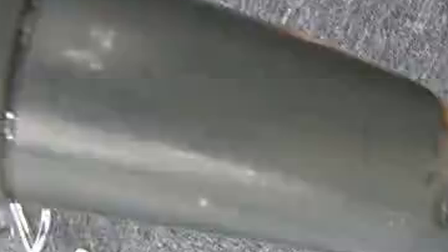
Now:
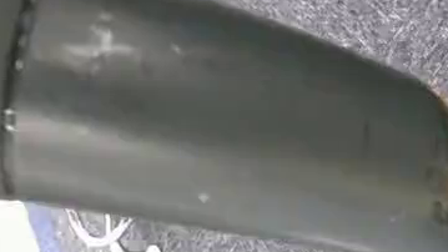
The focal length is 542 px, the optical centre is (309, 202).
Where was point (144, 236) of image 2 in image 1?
[68, 246]
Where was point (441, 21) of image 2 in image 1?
out of view
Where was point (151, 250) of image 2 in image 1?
out of view
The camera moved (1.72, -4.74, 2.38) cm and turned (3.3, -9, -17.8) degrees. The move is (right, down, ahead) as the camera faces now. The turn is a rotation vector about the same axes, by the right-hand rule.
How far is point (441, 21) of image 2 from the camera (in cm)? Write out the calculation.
Match in image 1: out of view, so can't triangulate
Depth by eye: about 71.5 cm
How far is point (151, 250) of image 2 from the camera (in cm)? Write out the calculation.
Match in image 1: out of view, so can't triangulate
Depth by eye: about 106.8 cm
